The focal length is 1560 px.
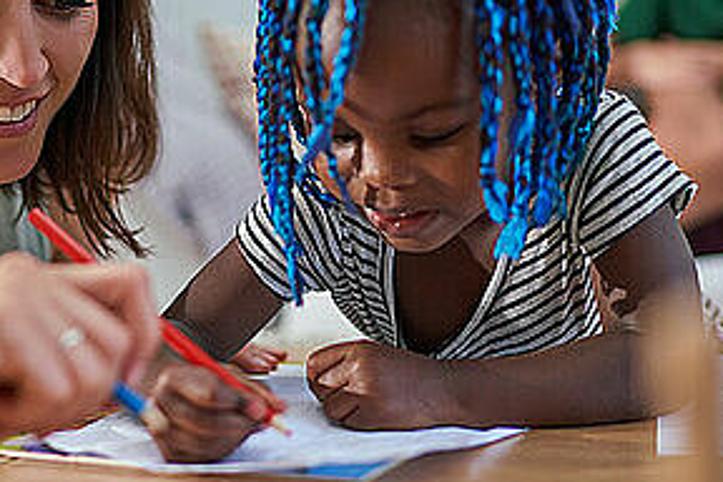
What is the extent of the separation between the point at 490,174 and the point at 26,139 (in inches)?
14.7

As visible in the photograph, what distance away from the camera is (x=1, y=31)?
3.48 ft

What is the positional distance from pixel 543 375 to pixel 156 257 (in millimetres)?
1794

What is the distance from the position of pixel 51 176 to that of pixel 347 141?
0.43m

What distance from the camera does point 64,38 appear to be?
1.11 meters

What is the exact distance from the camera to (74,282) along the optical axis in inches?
28.8

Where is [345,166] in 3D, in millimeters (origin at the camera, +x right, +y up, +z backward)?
(-10, 47, -987)

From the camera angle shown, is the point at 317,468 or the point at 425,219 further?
the point at 425,219

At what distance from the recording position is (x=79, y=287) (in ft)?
2.43

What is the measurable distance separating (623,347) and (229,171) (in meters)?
1.75

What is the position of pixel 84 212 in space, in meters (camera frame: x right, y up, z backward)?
(-0.24, 0.02, -1.34)

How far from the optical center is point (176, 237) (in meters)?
2.73

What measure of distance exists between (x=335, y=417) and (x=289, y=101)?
0.21 metres

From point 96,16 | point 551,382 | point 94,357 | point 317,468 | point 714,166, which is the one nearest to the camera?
point 94,357

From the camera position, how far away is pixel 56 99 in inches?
46.4

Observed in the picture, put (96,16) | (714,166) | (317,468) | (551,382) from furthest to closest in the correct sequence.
1. (714,166)
2. (96,16)
3. (551,382)
4. (317,468)

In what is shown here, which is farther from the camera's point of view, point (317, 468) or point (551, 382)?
point (551, 382)

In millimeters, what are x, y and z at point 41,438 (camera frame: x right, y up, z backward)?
(-184, -114, -894)

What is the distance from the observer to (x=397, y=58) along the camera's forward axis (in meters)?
0.93

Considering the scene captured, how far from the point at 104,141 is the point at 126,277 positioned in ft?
1.95

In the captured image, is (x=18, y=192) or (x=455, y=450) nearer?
(x=455, y=450)

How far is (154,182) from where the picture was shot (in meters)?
2.71

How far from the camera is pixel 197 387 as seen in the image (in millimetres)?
862
